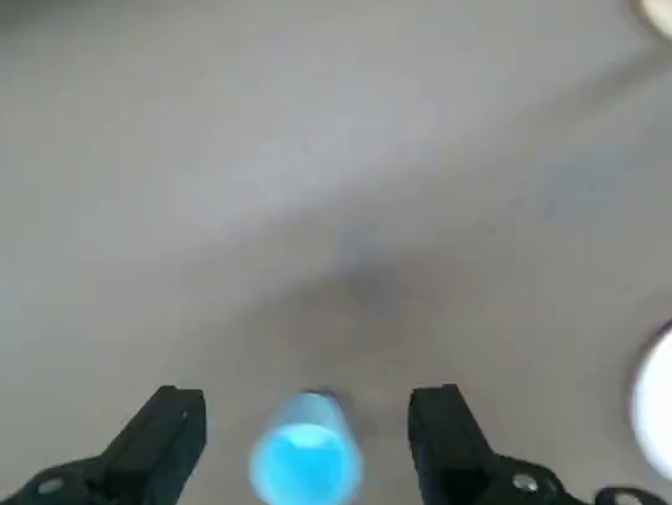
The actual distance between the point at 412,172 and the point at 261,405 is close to 0.253 metres.
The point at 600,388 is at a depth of 0.456 metres.
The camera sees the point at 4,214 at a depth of 0.412 metres.
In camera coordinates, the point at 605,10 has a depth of 0.410 metres.
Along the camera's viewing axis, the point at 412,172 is 0.422 metres out.
